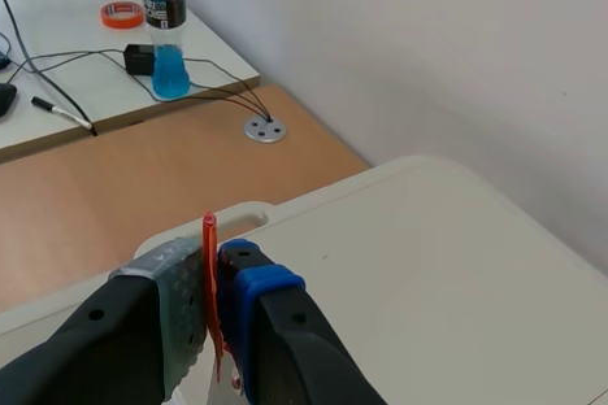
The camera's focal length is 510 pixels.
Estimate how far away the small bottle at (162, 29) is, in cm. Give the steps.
Physical span ≈ 5.5 cm
Edge pixels: (149, 31), (181, 28)
Span in the image = √((181 - 149)² + (31 - 28)²) = 32 px
Distance from the camera = focal length · physical span / span in the image = 510 · 5.5 / 32 = 87.7 cm
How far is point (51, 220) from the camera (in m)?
0.739
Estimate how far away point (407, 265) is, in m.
0.428
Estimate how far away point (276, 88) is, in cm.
98.7
